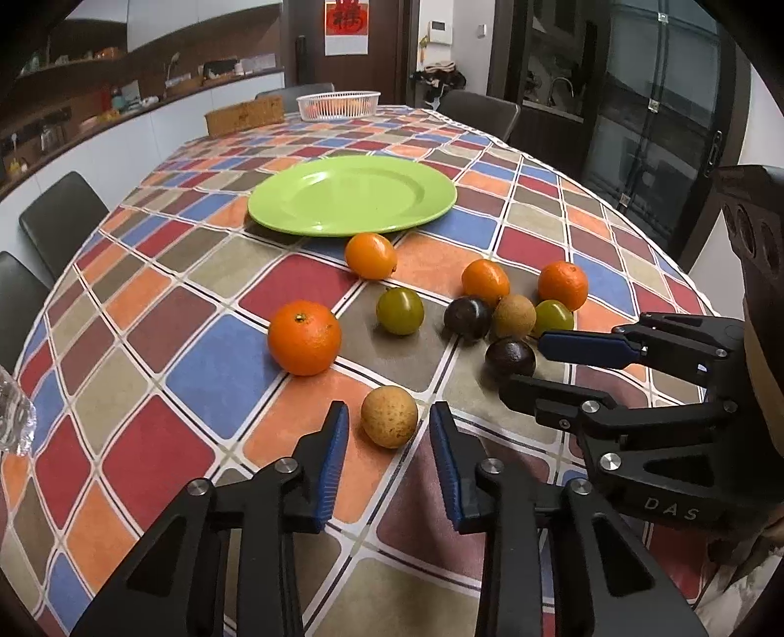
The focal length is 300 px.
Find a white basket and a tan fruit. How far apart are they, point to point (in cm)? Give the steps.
White basket: pixel (322, 107), depth: about 68.5 cm
Tan fruit: pixel (390, 414), depth: about 12.5 cm
Difference across the image: about 72.2 cm
Depth difference = 68.5 - 12.5 = 56.0 cm
Total distance = sqrt(difference across the image^2 + depth difference^2) = sqrt(72.2^2 + 56.0^2) = 91.4 cm
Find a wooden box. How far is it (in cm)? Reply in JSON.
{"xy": [262, 111], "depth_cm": 69.0}
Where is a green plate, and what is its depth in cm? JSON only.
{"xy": [347, 195], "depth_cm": 30.3}
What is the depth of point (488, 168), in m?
0.415
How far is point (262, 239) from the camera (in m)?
0.254
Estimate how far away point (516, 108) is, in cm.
53.7
